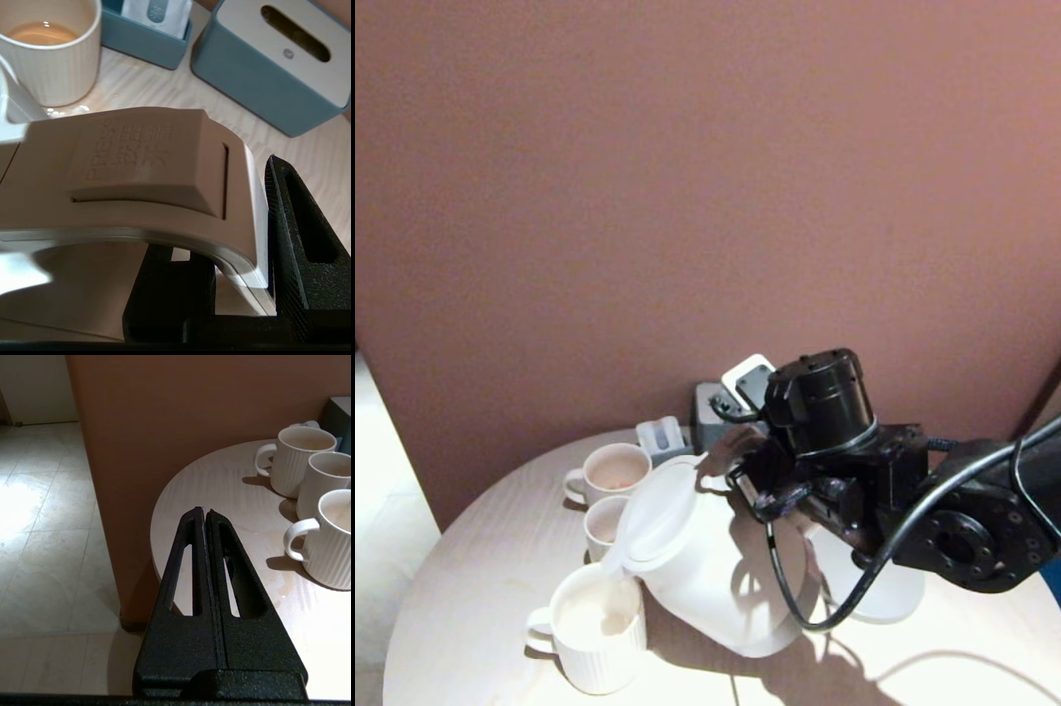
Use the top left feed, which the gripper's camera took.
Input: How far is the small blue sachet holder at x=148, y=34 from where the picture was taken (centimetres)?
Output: 32.2 cm.
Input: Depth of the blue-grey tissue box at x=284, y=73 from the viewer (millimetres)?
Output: 299 mm.
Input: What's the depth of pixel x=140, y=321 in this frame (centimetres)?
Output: 7.2 cm.
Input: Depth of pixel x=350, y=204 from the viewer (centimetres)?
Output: 38.4 cm.
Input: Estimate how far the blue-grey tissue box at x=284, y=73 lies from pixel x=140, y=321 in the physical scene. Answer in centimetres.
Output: 28.7 cm.
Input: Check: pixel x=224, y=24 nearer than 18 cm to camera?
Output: No.
